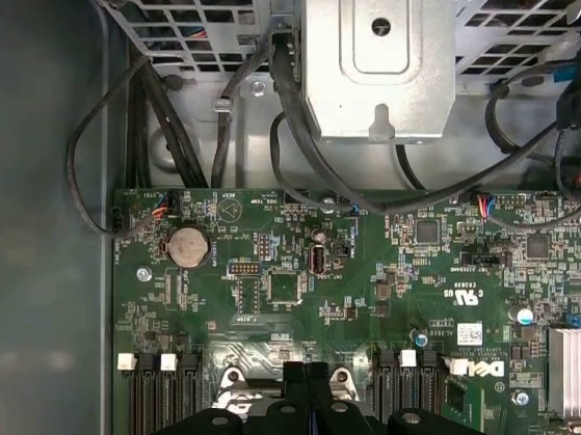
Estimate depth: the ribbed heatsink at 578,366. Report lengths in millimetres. I'd estimate 204 millimetres.
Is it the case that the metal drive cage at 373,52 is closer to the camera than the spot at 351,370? Yep.
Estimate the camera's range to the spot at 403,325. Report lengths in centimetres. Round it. The camera is 21 centimetres from the spot at 403,325.
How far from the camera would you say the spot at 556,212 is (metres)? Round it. Somewhere near 0.22 metres.
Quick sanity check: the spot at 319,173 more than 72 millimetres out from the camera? Yep.
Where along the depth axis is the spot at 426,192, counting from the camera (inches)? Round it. It's 8 inches away.
